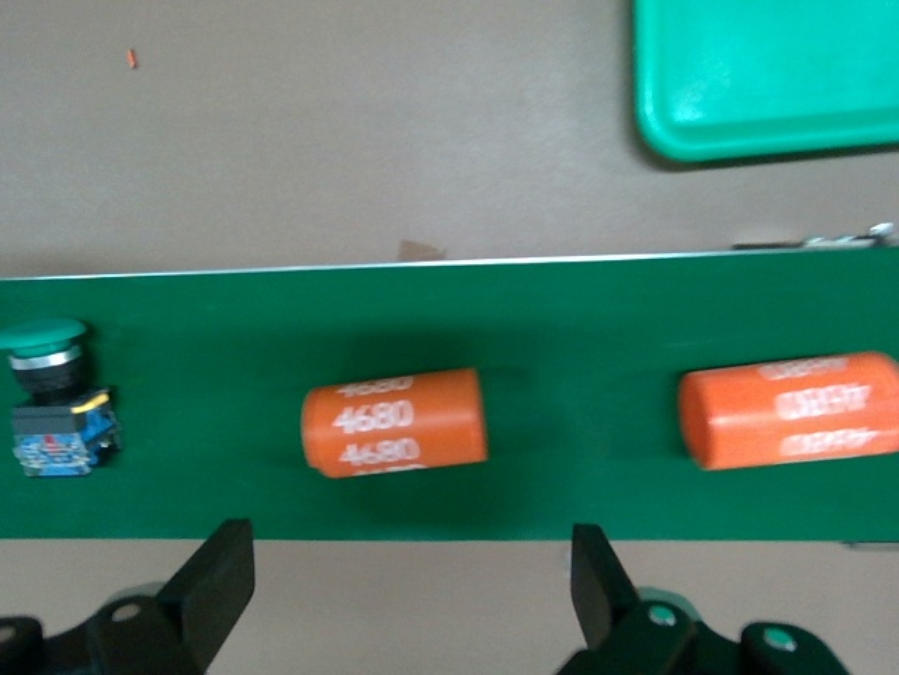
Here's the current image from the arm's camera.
If the photo were cut vertically halfway between the green-capped button near (38, 338) and the orange cylinder near (410, 422), would the orange cylinder near (410, 422) be on the left or right piece?
Answer: right
If the orange cylinder near (410, 422) stays put and the green-capped button near (38, 338) is nudged sideways toward it, is the green-capped button near (38, 338) nudged right or left?
Answer: right
